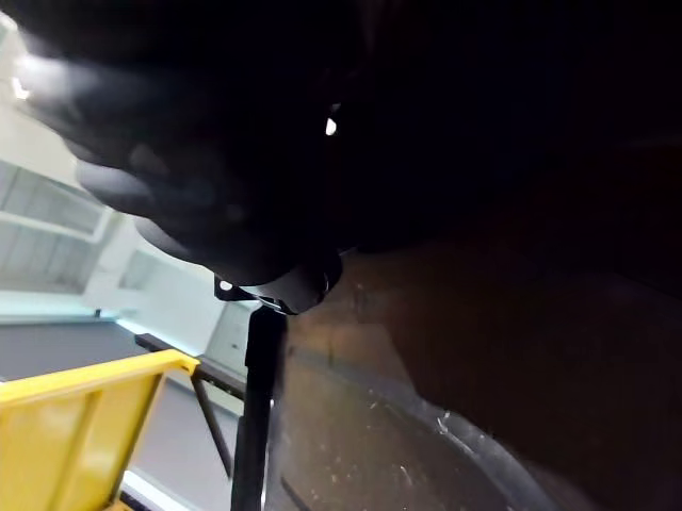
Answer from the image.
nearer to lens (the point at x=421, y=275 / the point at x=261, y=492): point at x=421, y=275
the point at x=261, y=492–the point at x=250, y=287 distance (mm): 92
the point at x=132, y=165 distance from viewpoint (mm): 42
